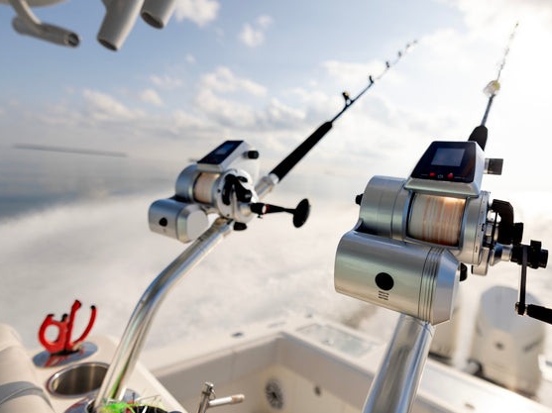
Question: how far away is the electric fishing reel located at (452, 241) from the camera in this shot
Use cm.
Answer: Somewhere near 34.9 cm.

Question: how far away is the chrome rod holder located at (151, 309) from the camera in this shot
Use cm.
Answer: Somewhere near 52.9 cm.

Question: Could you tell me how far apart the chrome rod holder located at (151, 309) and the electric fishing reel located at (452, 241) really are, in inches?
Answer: Estimated: 16.1 in.

